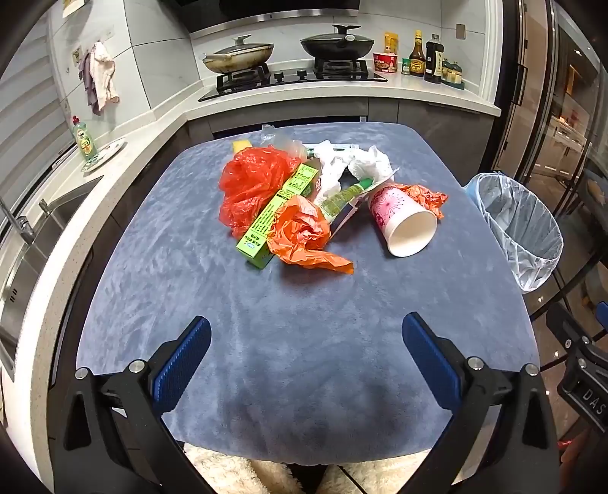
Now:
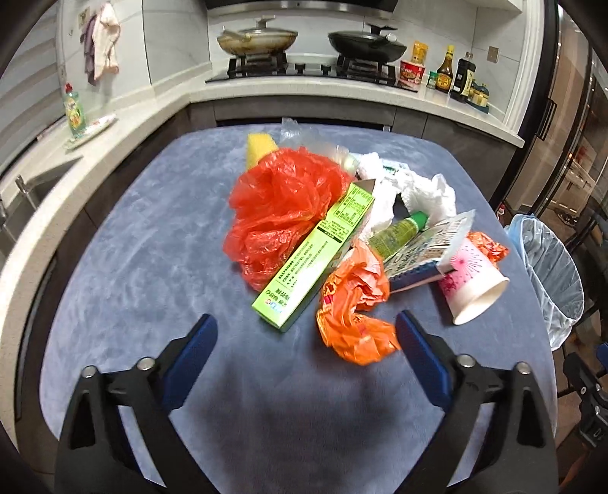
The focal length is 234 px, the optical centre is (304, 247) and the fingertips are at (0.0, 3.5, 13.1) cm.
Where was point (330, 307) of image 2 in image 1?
[274, 231]
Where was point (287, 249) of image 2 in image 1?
[256, 209]
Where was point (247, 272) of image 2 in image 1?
[234, 230]
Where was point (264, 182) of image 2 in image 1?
[237, 170]
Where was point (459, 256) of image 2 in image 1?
[386, 200]
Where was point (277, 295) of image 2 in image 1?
[251, 238]
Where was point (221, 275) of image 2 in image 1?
[220, 240]
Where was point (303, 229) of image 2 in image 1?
[266, 196]
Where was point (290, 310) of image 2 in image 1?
[260, 245]
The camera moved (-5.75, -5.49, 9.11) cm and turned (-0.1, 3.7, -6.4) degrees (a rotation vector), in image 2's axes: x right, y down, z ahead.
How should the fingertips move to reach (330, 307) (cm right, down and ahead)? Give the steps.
Same point in image 1: (274, 231)
Lens distortion: small
With the camera's turn undone = (274, 231) rotated by (0.1, -3.7, 6.4) degrees = (261, 226)
Parallax in y = 226 - 307 = -81 px
Pixels from centre = 226 - 247 = -21 px
Depth = (focal length × move down - pixels from centre × move ahead) / parallax = (234 × (-5.49) - (-21) × 9.11) / (-81) = (-1284.66 - (-191.31)) / (-81) = -1093.35 / (-81) = 13.5 cm
Right of the camera = (x - centre x) × depth / focal length = (330 - 304) × 13.5 / 234 = 1.5 cm
Down from the camera = (y - centre y) × depth / focal length = (307 - 247) × 13.5 / 234 = 3.5 cm
Offset = (right, down, depth) - fingertips = (1.5, 3.5, 13.5) - (0.0, 3.5, 13.1) = (1.5, 0.0, 0.4) cm
Between the fingers? yes
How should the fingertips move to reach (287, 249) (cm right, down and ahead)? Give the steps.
Same point in image 1: (256, 209)
Lens distortion: small
With the camera's turn undone = (256, 209) rotated by (0.1, -3.7, 6.4) degrees = (245, 202)
Parallax in y = 202 - 249 = -47 px
Pixels from centre = 202 - 247 = -45 px
Depth = (focal length × move down - pixels from centre × move ahead) / parallax = (234 × (-5.49) - (-45) × 9.11) / (-47) = (-1284.66 - (-409.95)) / (-47) = -874.71 / (-47) = 18.6 cm
Right of the camera = (x - centre x) × depth / focal length = (287 - 304) × 18.6 / 234 = -1.4 cm
Down from the camera = (y - centre y) × depth / focal length = (249 - 247) × 18.6 / 234 = 0.2 cm
Offset = (right, down, depth) - fingertips = (-1.4, 0.2, 18.6) - (0.0, 3.5, 13.1) = (-1.4, -3.3, 5.5) cm
Between the fingers? no
